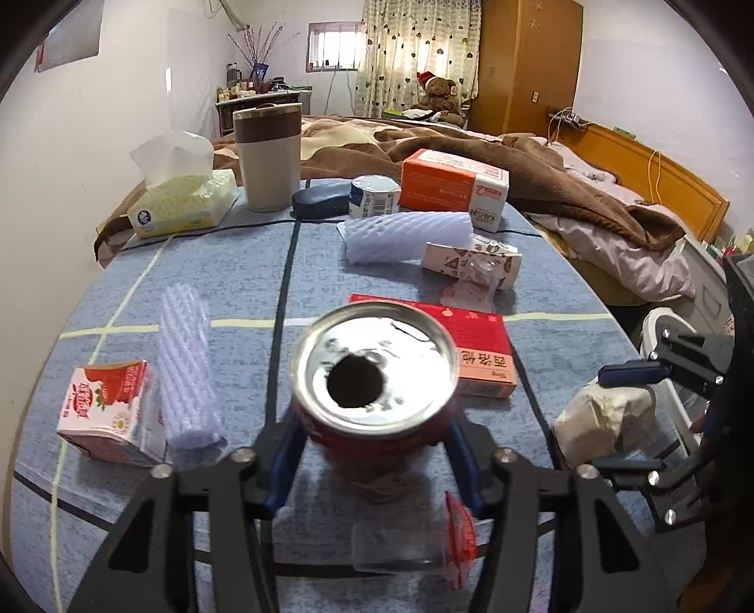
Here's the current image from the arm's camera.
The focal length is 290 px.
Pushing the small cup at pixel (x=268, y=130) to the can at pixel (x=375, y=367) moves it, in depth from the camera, closer
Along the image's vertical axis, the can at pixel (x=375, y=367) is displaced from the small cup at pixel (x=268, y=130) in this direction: down.
